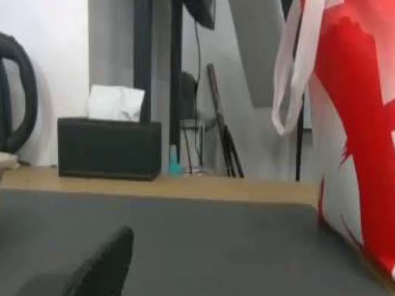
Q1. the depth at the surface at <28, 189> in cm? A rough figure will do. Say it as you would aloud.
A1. seventy centimetres

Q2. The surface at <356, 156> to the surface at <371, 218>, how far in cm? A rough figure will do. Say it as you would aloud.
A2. five centimetres

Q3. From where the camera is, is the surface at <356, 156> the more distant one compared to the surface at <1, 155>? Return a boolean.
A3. false

